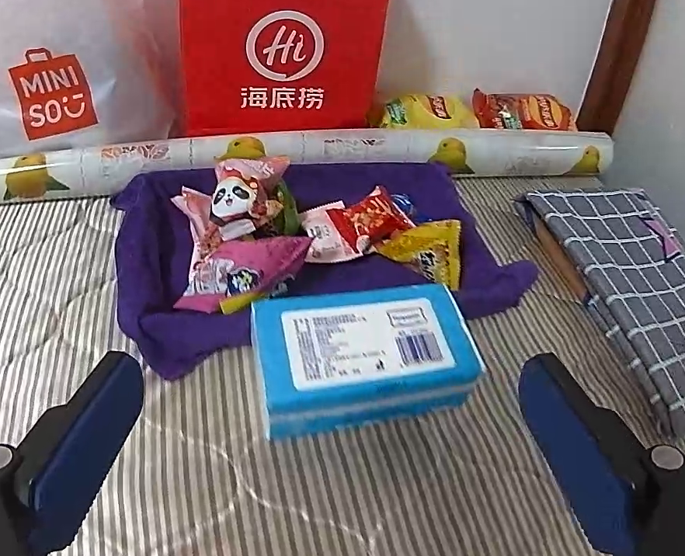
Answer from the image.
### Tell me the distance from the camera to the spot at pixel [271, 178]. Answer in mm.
419 millimeters

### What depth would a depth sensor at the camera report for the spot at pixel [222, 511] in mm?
290 millimeters

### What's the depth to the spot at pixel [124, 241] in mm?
397 millimeters

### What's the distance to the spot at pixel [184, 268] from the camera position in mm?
432 millimeters

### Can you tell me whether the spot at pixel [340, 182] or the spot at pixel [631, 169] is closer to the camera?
the spot at pixel [340, 182]

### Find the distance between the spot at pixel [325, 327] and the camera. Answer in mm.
339 millimeters

